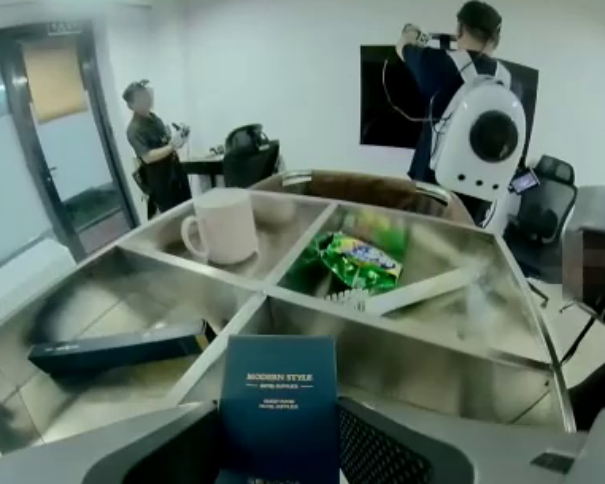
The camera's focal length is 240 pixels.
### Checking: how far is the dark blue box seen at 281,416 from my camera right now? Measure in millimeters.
79

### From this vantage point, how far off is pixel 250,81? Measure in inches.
96.4

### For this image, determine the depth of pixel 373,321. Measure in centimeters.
15.7

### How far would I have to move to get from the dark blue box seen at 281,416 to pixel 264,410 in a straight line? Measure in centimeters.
0.8

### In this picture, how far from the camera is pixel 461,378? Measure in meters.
0.141

